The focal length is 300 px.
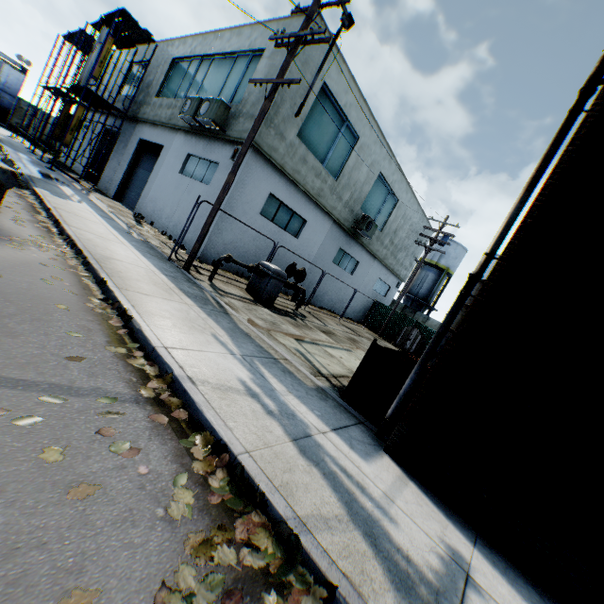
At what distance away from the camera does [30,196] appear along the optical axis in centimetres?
881

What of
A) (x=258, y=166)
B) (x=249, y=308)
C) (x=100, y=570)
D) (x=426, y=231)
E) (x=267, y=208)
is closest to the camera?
(x=100, y=570)

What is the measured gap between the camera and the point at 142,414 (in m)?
2.86

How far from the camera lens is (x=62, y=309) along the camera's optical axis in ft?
12.9

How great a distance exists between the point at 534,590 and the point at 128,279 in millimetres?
7036

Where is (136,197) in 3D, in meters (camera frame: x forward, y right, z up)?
(17.12, -9.39, 5.91)

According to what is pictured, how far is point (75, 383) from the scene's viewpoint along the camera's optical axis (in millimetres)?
2805

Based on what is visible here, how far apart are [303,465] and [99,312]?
3520 millimetres

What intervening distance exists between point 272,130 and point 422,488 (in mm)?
12051

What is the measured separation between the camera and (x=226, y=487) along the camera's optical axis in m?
2.52

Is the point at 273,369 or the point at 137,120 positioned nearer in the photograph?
the point at 273,369

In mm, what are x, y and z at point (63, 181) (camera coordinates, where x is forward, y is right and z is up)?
(14281, -11269, 5690)

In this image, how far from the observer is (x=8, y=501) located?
170cm

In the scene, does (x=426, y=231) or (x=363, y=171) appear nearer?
(x=363, y=171)

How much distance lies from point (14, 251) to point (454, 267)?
36835mm

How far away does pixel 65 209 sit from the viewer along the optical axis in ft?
28.7

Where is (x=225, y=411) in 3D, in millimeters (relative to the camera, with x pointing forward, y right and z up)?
(3240, -825, -1170)

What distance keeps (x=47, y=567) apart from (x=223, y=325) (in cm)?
459

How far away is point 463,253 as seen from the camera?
112ft

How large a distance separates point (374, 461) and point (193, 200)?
1248cm

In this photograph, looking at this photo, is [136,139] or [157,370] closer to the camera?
[157,370]

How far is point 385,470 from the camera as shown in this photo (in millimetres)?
3805

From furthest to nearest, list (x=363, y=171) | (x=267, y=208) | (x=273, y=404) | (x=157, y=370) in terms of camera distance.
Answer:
(x=363, y=171) → (x=267, y=208) → (x=273, y=404) → (x=157, y=370)
